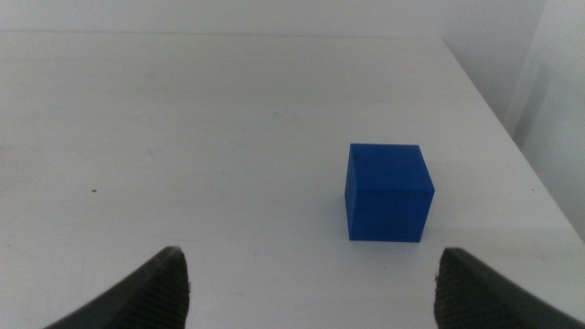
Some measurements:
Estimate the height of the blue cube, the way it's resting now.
55 mm

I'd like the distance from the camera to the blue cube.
271 mm

